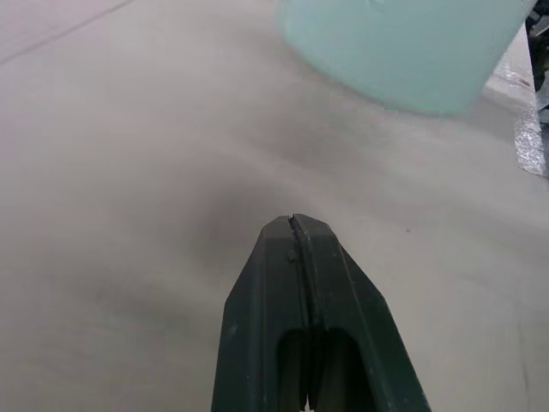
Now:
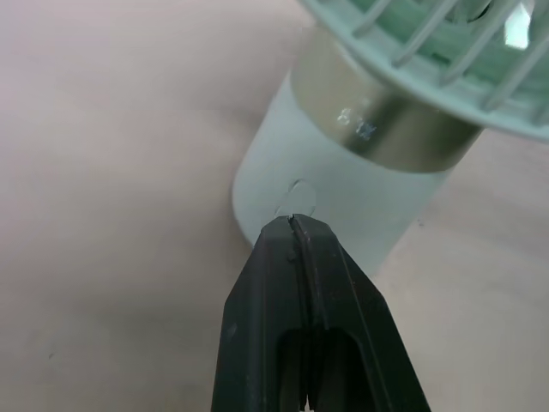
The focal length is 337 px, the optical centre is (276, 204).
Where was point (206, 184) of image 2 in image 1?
[229, 191]
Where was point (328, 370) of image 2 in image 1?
on the gripper
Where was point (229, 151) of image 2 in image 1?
[248, 164]
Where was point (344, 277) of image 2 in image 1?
on the gripper
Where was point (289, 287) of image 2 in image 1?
on the gripper
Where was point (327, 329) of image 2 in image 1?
on the gripper
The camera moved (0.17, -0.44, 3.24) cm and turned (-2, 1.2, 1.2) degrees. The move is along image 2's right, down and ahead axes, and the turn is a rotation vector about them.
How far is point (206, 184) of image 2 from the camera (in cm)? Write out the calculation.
Match in image 1: (229, 191)
Lens distortion: small
With the camera's turn undone = (229, 191) rotated by (2, -1.2, -1.2) degrees = (221, 180)
Shift in x = 221 - 206 = 15 px
Pixels from centre = 221 - 276 = -55 px
Depth = (focal length * move right - pixels from centre * move ahead) / shift = (337 * 0.17 - (-55) * 3.24) / 15 = (57.29 - (-178.2)) / 15 = 235.49 / 15 = 15.7 cm
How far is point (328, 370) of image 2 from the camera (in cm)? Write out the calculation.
Match in image 1: it moves with the camera, so can't triangulate
Depth by eye: about 6.1 cm
